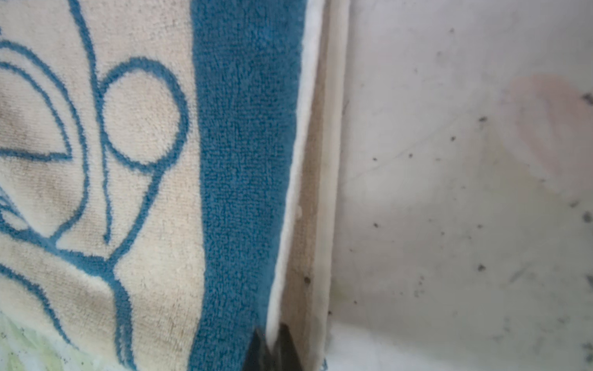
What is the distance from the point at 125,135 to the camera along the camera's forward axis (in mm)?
102

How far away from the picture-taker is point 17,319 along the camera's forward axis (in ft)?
0.479

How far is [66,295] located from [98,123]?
0.299ft

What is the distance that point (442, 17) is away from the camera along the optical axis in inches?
3.38

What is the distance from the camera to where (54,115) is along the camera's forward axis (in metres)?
0.109

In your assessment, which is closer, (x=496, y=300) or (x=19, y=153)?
(x=496, y=300)

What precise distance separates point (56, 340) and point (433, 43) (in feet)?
0.810

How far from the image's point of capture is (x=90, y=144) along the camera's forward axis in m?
0.107

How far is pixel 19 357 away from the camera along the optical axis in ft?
0.550

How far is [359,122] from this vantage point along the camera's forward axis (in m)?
0.095

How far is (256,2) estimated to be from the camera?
0.275 ft

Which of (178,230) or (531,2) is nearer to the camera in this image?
(531,2)

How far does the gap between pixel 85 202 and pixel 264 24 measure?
0.108 meters

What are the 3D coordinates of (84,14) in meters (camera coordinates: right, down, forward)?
(-0.084, -0.063, 0.097)

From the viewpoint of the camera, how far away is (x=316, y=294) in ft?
0.348

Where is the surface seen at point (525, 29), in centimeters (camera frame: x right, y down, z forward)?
(6.4, -4.2, 8.2)

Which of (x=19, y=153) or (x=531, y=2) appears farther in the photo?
(x=19, y=153)

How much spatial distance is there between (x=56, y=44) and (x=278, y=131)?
0.336ft

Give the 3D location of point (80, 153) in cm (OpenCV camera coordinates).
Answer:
(-9.7, -1.4, 10.9)

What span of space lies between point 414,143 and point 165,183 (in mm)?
94
